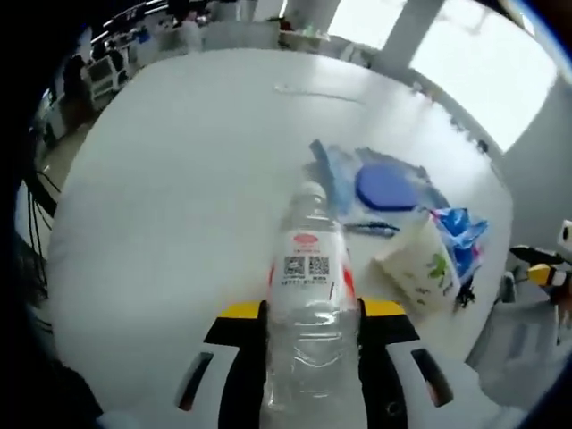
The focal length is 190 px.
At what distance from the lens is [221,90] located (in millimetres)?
290

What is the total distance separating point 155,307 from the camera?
108 millimetres

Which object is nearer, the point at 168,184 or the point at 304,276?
the point at 304,276

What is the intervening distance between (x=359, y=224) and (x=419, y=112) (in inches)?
29.95

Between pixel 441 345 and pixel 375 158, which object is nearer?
pixel 441 345

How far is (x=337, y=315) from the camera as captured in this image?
0.086 metres

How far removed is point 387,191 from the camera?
0.742ft

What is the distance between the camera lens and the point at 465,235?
190 millimetres

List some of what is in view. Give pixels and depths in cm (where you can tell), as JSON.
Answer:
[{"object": "blue disc", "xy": [387, 188], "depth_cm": 23.0}, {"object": "clear plastic bottle", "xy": [308, 263]}, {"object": "white table", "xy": [170, 178], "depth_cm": 17.1}, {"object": "blue packet", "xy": [463, 233], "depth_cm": 19.5}, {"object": "pen", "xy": [370, 227], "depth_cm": 19.7}, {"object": "white pouch", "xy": [416, 273], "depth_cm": 13.5}]

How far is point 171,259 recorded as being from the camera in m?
0.133

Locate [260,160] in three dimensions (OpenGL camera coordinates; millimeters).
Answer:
(-52, 71, -214)

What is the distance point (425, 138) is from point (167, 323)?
658mm

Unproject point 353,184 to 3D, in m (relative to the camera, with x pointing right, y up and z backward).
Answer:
(0.059, 0.042, -0.219)

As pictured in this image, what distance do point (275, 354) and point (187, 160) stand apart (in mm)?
217

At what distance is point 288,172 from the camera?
214 mm

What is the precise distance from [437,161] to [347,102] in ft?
0.881

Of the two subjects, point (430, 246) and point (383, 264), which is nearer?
point (430, 246)

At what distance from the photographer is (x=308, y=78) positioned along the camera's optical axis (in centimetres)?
42.3
